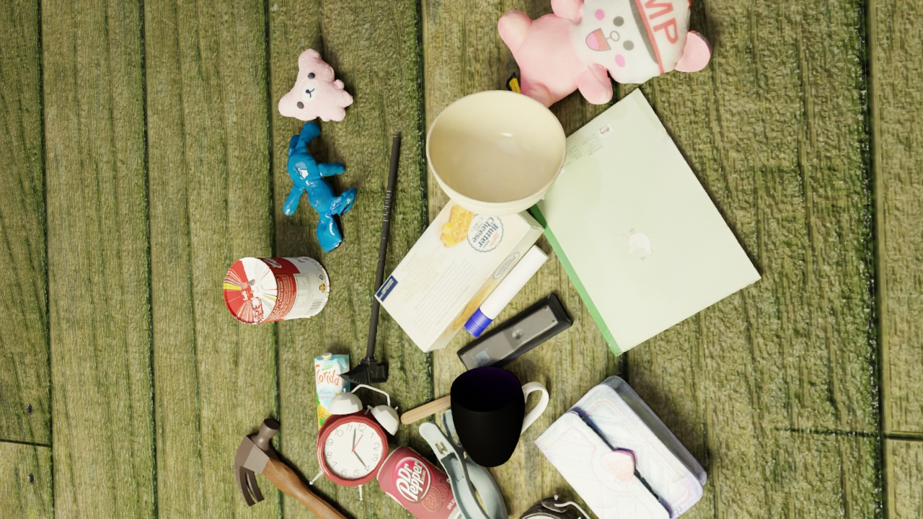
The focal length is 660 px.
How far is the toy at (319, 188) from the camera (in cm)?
89.6
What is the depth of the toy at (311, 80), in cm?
90.4
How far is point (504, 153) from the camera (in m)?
0.700
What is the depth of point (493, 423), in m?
0.746
